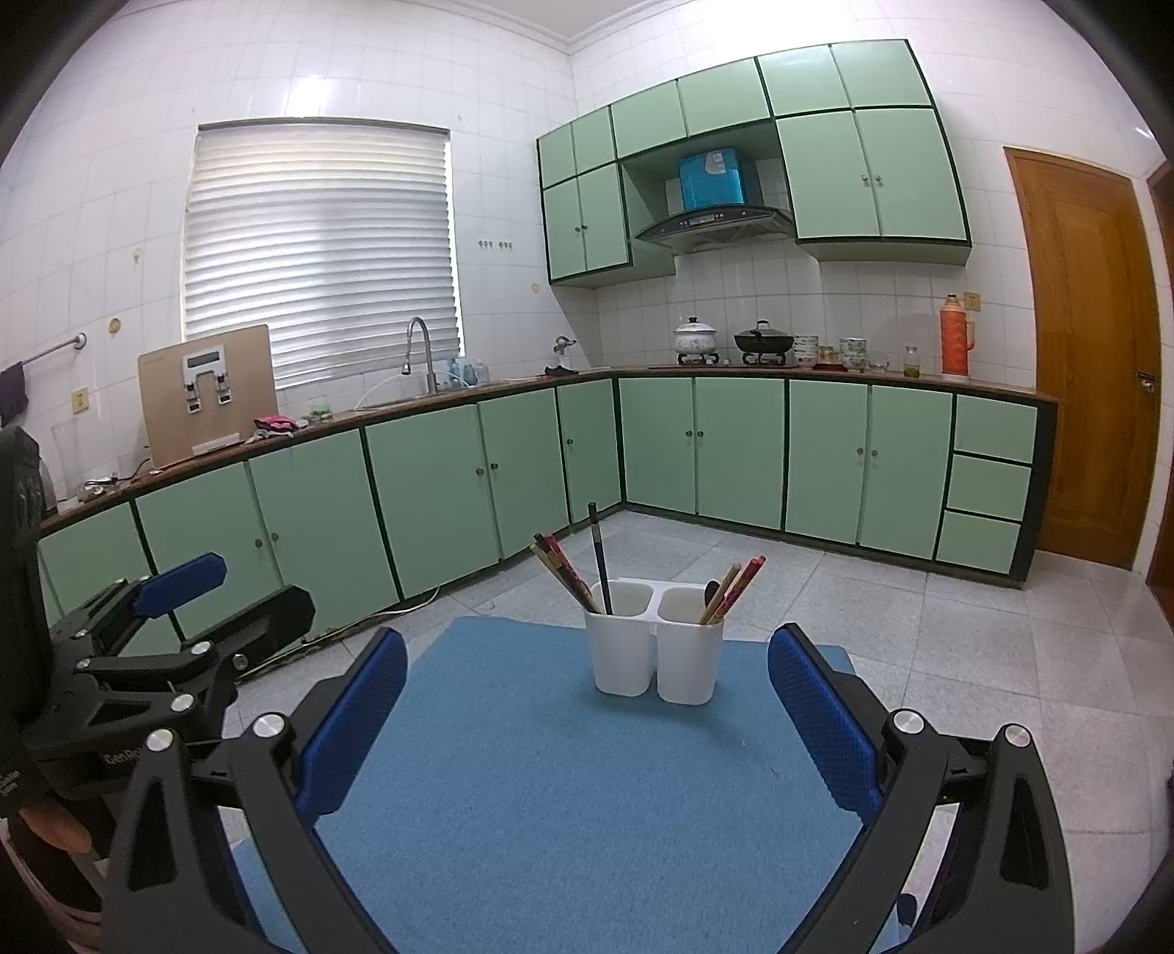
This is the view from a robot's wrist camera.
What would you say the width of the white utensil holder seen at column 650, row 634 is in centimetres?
14.2 cm
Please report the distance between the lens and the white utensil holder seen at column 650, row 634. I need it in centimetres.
44.8 cm
